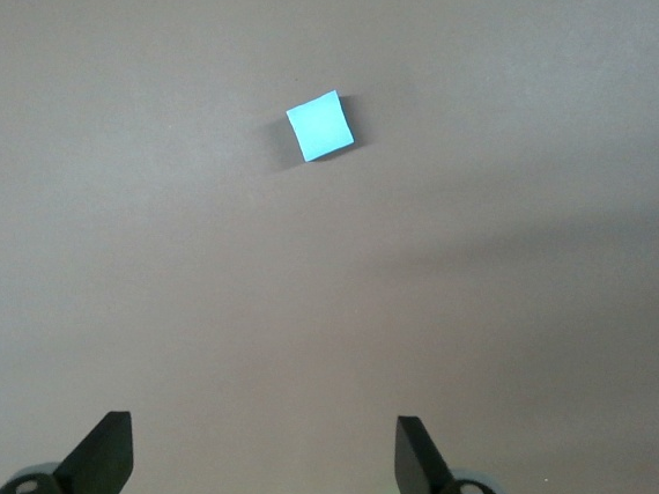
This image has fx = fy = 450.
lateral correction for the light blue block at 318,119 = Right
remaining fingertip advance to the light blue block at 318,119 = 0.36 meters
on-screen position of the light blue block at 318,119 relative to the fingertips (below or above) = Above
